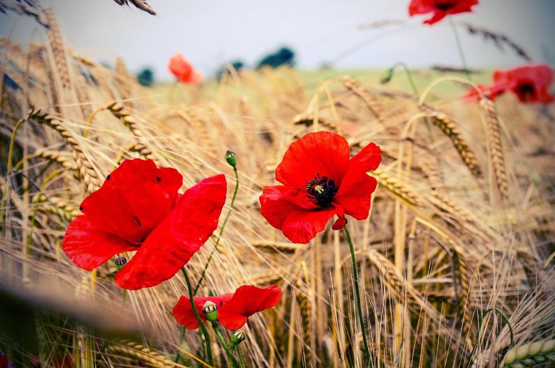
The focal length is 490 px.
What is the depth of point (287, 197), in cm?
24.5
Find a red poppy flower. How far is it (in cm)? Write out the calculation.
Position in the image: (144, 222)
Opposite edges: (63, 248), (224, 195)
Apparent span = sqrt((224 - 63)^2 + (248 - 195)^2) = 169 px
Physical span ≈ 7.6 cm
Distance = focal length * physical span / apparent span = 490 * 7.6 / 169 = 22.0 cm
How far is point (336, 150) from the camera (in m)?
0.25
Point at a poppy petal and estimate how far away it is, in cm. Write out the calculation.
Position in the image: (176, 236)
Opposite edges: (129, 288), (225, 180)
Apparent span = sqrt((225 - 129)^2 + (288 - 180)^2) = 144 px
Physical span ≈ 6.1 cm
Distance = focal length * physical span / apparent span = 490 * 6.1 / 144 = 20.8 cm
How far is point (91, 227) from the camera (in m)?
0.23
